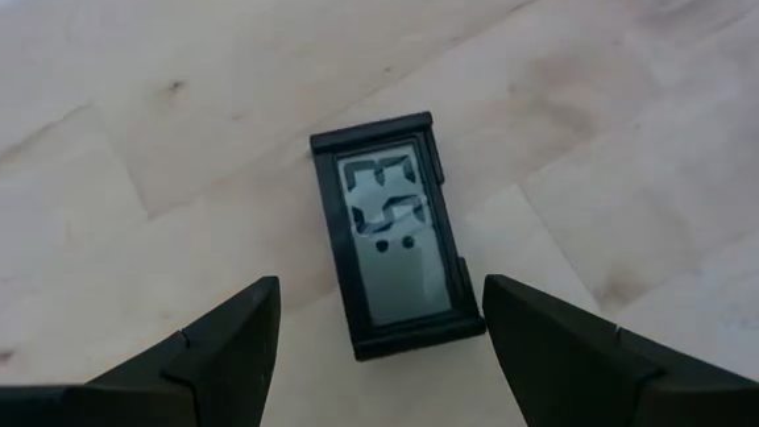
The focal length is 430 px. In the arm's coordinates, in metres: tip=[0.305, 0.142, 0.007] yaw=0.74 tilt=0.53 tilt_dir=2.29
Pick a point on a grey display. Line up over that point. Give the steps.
Grey display: at (385, 197)
Spot straight below the gripper: (378, 289)
Gap right in the picture ≈ 0.002 m
Gap up in the picture ≈ 0.026 m
Picture right, in the arm's axes = (cos(yaw), sin(yaw)) = (cos(0.74), sin(0.74)) = (0.738, 0.674)
Picture up, in the arm's axes = (-sin(yaw), cos(yaw)) = (-0.674, 0.738)
Move = gap right × picture right + gap up × picture up = 0.002 × (0.738, 0.674) + 0.026 × (-0.674, 0.738) = (-0.016, 0.021) m
Target = tip + move = (0.305, 0.142) + (-0.016, 0.021) = (0.289, 0.163) m
Length of the move = √((-0.016)² + 0.021²) = 0.026 m
Lined up before moving (within 0.02 m)? 0.026 ≥ 0.02, so no
